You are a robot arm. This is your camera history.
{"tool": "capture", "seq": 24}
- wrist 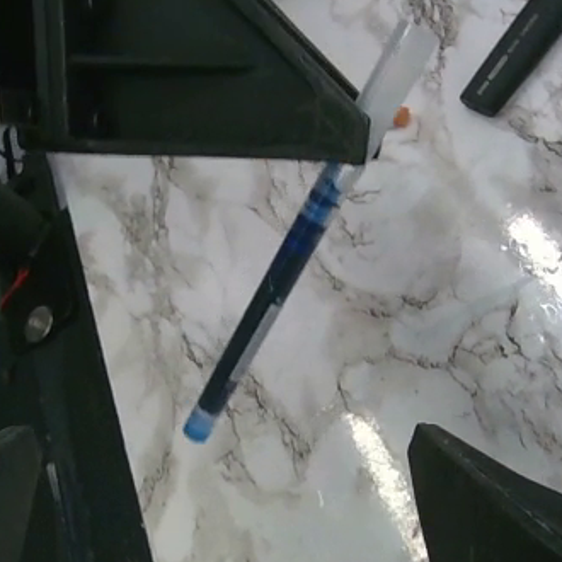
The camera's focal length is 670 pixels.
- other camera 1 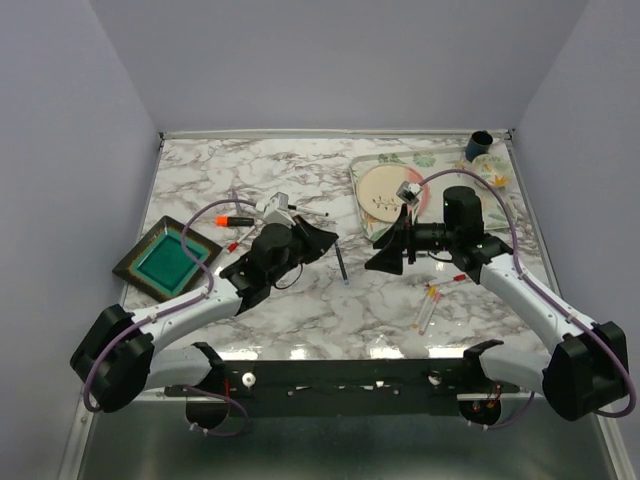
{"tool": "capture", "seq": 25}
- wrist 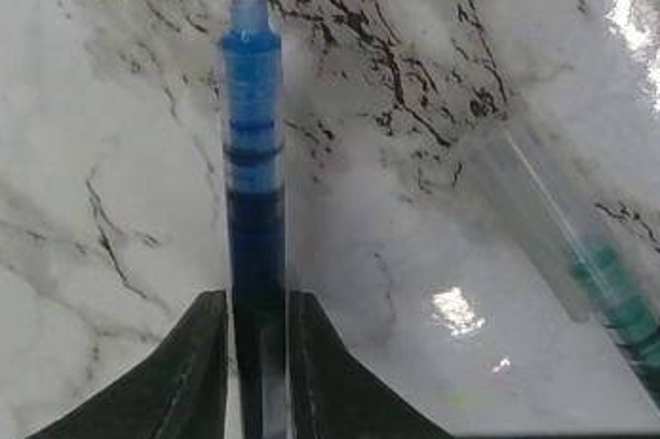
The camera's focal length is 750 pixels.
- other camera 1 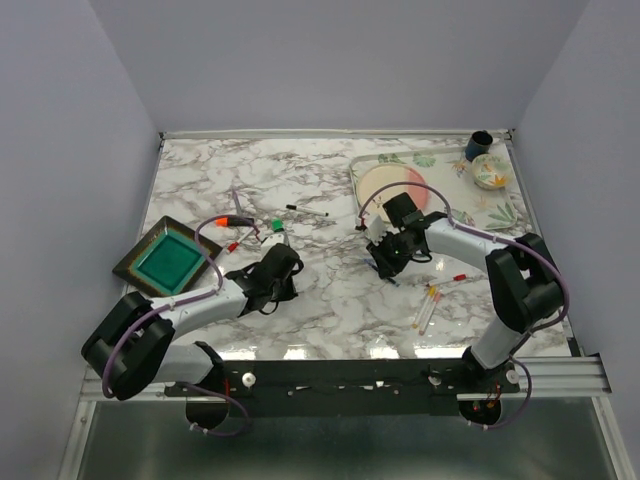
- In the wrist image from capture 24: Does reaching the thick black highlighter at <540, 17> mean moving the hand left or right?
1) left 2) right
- 2
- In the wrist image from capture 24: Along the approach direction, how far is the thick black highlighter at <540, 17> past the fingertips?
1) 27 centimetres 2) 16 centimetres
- 1
